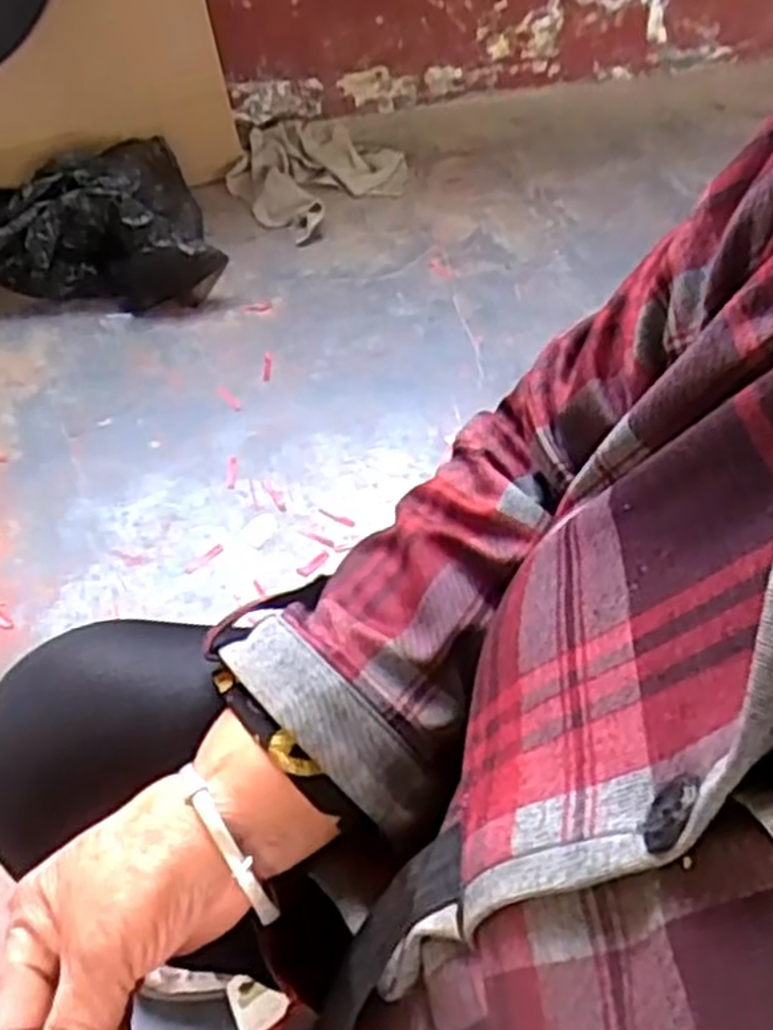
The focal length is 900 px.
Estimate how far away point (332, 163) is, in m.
1.575
